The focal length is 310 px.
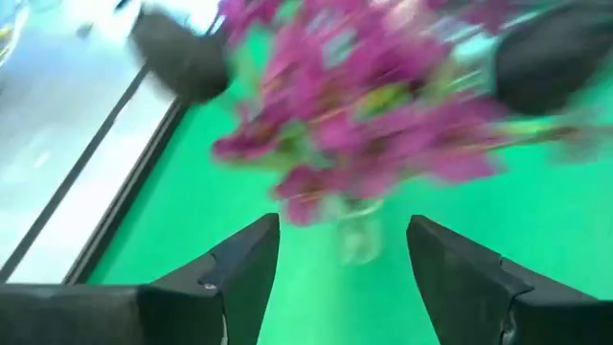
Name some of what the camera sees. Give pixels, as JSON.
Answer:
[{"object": "purple flowers", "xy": [373, 105]}]

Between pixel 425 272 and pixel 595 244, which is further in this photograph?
pixel 595 244

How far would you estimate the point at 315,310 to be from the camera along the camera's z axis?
1.171 feet

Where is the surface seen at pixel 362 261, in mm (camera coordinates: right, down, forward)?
(64, 104, 376)

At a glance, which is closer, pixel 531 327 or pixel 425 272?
pixel 531 327

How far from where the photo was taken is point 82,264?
16.24 inches

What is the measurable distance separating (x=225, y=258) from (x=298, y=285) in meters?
0.320

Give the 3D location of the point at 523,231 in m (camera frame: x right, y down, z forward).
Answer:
(0.255, 0.067, 0.367)

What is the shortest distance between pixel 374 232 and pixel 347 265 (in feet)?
0.177

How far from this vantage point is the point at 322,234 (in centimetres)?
39.8

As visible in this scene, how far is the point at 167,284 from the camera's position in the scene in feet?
0.201

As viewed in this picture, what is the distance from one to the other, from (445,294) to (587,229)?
0.404m

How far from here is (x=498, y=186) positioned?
39.7 cm

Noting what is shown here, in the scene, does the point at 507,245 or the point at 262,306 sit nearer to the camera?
the point at 262,306

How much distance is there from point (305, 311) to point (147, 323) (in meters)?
0.346

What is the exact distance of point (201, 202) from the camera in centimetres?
44.3

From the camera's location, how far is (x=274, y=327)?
35.4cm

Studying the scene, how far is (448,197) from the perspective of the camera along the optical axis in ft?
1.306
